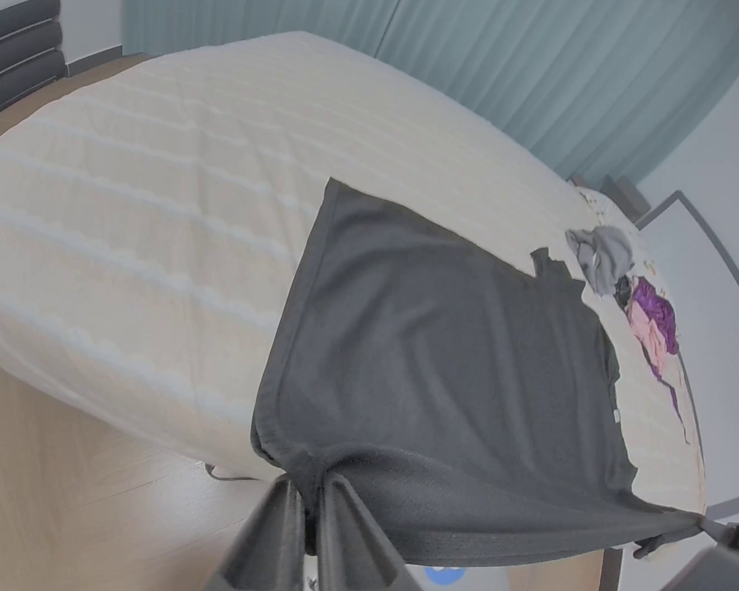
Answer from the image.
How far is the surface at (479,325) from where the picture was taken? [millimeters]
334 millimeters.
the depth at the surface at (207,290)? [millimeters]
212 millimeters.
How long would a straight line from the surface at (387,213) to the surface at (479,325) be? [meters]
0.174 meters.
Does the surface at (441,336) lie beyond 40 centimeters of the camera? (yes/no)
No.
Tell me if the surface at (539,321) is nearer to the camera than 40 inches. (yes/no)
Yes.
